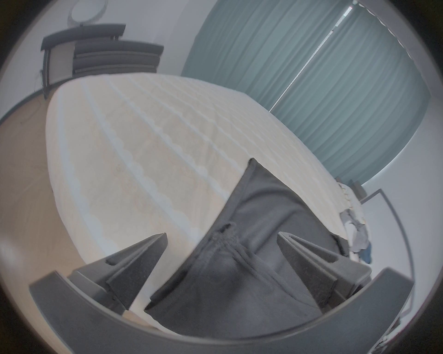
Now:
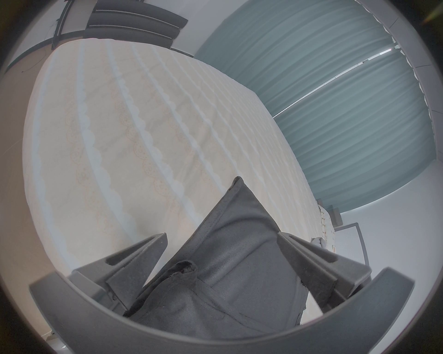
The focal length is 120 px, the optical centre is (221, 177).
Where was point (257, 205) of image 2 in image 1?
[276, 181]
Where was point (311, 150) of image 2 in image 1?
[314, 131]
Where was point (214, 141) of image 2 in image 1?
[221, 135]
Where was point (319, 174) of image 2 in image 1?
[330, 152]
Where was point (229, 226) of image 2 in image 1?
[255, 198]
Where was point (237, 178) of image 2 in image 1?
[251, 159]
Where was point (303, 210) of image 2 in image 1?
[323, 186]
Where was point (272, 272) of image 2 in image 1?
[310, 242]
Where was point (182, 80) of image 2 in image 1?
[180, 95]
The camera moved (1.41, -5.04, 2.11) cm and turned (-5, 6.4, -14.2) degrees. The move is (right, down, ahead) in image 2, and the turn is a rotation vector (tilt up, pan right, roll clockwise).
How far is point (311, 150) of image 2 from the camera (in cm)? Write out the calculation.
Same point in image 1: (314, 131)
Lens distortion: too large to triangulate
Depth ≈ 127.6 cm
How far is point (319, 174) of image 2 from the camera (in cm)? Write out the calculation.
Same point in image 1: (330, 152)
Lens distortion: too large to triangulate
Depth ≈ 132.9 cm
